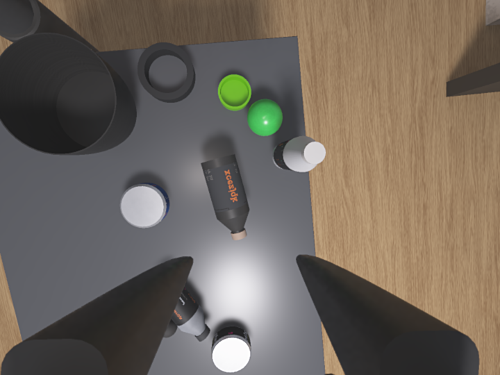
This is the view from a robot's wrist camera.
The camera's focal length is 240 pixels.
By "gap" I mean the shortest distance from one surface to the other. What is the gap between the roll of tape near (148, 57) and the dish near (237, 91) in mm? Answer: 48
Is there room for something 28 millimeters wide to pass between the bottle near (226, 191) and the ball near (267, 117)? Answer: yep
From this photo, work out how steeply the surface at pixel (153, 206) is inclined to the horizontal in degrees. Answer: 0
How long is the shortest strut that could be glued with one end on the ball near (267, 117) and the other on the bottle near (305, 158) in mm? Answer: 24
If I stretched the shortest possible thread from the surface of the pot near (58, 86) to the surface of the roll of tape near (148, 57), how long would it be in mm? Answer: 23
